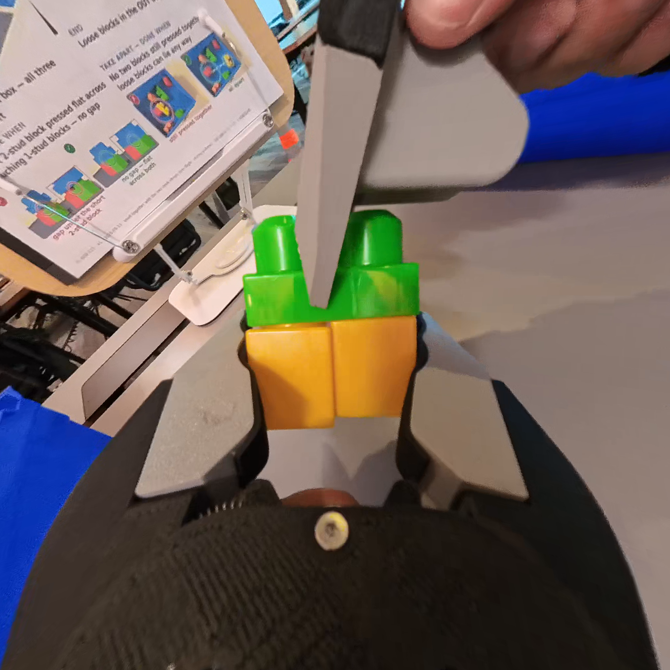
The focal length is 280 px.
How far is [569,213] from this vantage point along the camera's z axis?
0.696 feet

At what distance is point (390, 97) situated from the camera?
72mm

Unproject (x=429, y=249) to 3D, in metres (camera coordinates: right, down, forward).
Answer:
(0.086, -0.078, 0.257)

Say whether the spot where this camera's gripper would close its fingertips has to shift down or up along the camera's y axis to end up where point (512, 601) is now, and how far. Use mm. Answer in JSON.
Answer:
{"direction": "down", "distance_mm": 54}

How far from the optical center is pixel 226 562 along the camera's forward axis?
46mm

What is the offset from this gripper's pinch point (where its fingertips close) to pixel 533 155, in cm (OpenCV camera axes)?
(17.8, -14.6, 9.9)

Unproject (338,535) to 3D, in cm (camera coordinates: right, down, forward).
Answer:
(0.1, 3.7, 5.2)

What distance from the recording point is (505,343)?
18.0 centimetres

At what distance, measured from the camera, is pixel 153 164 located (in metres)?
0.256

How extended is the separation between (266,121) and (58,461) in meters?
0.364

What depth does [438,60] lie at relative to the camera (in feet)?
0.229

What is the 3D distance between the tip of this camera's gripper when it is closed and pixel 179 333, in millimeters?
306

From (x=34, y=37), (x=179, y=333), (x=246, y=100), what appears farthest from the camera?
(x=179, y=333)

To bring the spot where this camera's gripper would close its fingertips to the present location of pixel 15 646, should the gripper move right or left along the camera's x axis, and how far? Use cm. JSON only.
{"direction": "left", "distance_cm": 4.6}

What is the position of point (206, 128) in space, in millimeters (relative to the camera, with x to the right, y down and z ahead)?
(-125, -201, 274)

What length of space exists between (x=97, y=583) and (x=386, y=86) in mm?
119

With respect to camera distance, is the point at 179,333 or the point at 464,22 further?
the point at 179,333

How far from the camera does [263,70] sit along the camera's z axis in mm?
293

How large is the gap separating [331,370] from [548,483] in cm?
6.7

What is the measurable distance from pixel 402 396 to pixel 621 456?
0.112 meters

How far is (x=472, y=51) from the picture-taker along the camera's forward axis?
0.069m

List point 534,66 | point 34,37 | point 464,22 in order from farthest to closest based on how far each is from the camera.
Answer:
point 34,37 → point 534,66 → point 464,22

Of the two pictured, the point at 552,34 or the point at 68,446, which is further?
the point at 68,446

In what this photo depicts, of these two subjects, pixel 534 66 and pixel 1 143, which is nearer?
pixel 534 66

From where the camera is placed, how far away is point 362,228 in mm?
98

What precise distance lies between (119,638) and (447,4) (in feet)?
0.416

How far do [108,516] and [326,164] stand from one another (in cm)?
9.1
